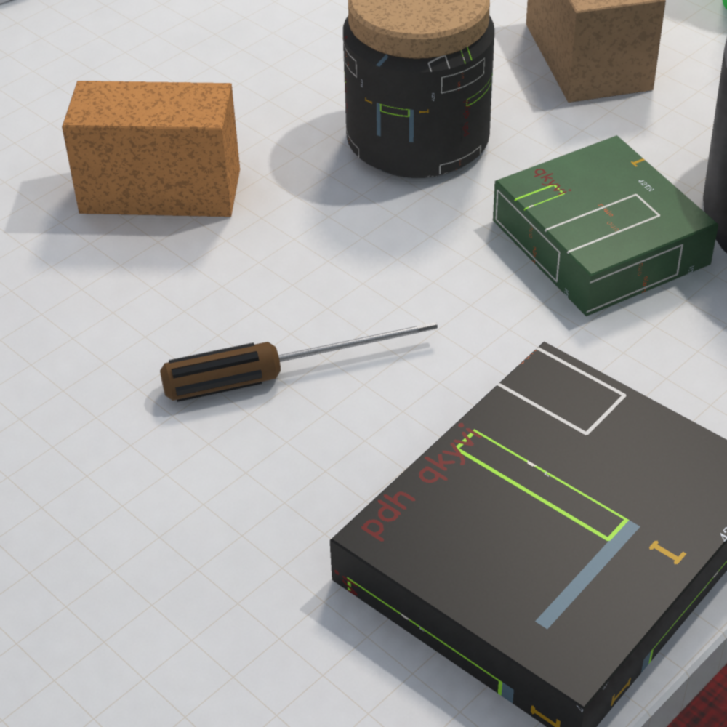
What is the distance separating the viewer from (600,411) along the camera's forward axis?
2.212 feet

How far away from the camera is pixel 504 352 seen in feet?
2.439

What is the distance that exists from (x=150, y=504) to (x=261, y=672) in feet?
0.343

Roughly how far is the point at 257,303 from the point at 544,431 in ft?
0.597

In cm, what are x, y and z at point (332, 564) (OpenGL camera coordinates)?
(-1.3, -8.5, -63.7)

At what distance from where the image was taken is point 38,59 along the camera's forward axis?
934mm

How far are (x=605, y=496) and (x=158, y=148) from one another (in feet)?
1.016

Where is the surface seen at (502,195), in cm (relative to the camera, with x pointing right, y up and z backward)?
(7.3, 8.8, -79.3)

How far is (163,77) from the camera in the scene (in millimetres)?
918

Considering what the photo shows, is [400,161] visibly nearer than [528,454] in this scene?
No

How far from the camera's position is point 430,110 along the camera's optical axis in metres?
0.803

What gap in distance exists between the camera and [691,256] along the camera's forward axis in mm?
772

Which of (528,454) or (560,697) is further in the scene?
(528,454)

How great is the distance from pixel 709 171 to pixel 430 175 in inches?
5.95

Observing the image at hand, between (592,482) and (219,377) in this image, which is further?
(219,377)

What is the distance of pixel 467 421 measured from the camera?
26.44 inches

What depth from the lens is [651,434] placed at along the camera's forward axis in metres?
0.664

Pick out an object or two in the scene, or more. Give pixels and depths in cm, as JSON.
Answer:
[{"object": "box", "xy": [153, 147], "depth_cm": 79.0}]
